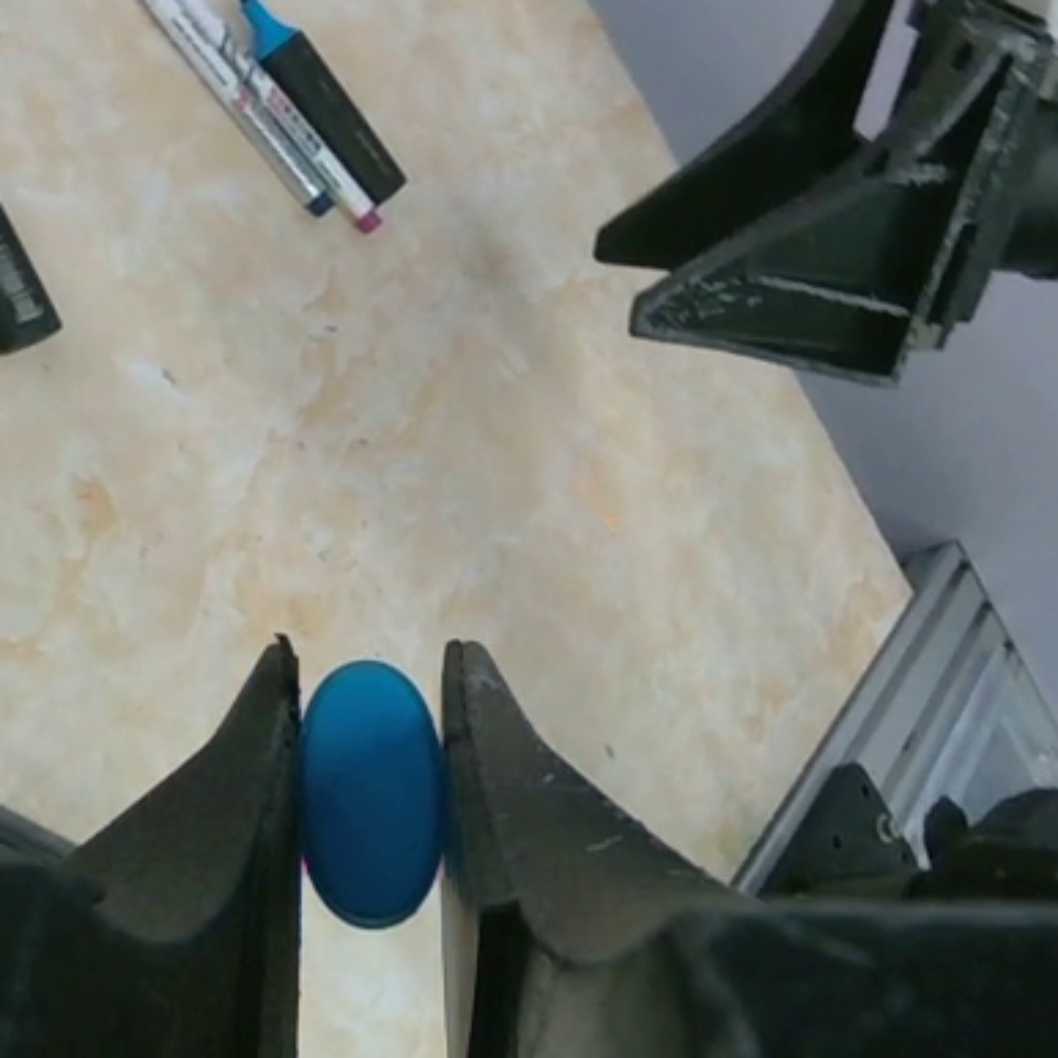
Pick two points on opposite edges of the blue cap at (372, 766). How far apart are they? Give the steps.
True span ≈ 2.6 cm
Endpoints: (372, 661), (372, 927)
Span in pixels = 927 - 661 = 266 px
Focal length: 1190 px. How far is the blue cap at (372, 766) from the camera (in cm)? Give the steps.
Depth = focal length * true span / span in pixels = 1190 * 2.6 / 266 = 11.6 cm
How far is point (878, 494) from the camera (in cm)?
75.4
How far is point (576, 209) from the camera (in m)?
0.59
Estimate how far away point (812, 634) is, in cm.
60.9
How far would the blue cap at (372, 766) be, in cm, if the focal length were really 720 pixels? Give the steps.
Depth = focal length * true span / span in pixels = 720 * 2.6 / 266 = 7.0 cm
